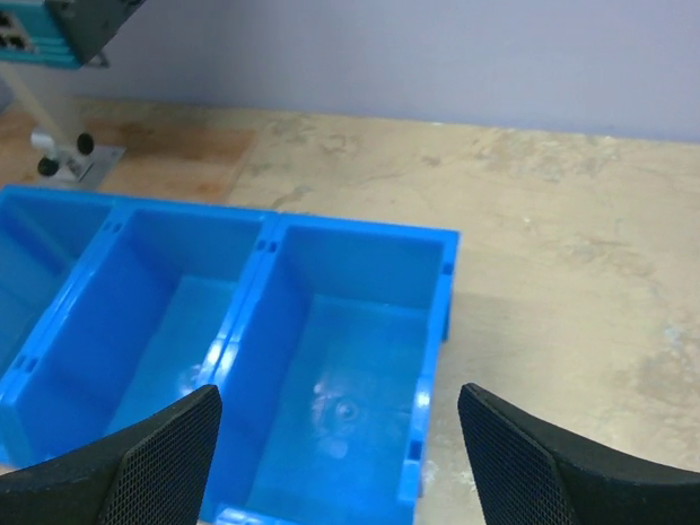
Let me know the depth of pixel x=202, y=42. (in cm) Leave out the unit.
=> 63.4
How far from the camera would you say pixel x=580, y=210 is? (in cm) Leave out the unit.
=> 51.8
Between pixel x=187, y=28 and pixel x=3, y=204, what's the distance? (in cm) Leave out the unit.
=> 31.1
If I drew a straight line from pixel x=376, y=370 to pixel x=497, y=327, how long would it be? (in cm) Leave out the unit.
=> 11.9
